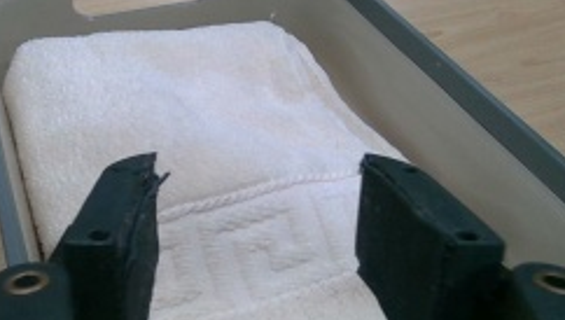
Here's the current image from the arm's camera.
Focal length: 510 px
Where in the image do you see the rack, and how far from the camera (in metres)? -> I can't find the rack in this picture.
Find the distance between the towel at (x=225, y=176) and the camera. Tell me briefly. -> I'd say 0.200 m.
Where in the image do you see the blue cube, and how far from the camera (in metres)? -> I can't find the blue cube in this picture.
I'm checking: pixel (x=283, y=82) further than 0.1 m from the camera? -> yes
